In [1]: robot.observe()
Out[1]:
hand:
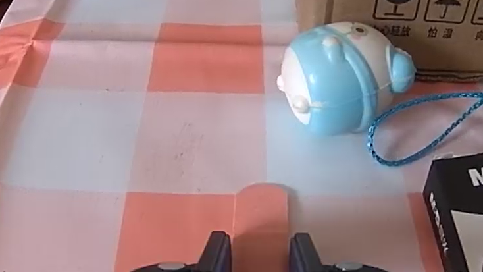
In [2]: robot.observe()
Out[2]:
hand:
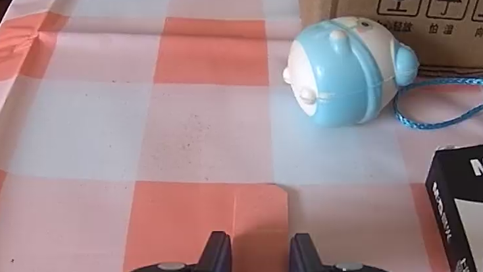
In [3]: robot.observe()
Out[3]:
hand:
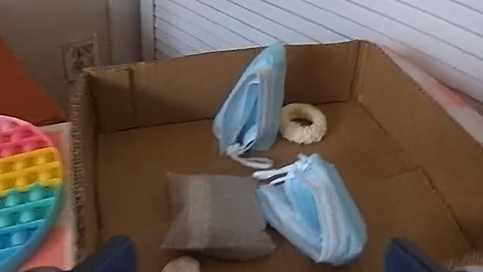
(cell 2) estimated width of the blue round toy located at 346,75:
5 centimetres
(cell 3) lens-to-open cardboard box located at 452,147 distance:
33 centimetres
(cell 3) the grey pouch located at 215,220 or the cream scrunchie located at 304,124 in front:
the grey pouch
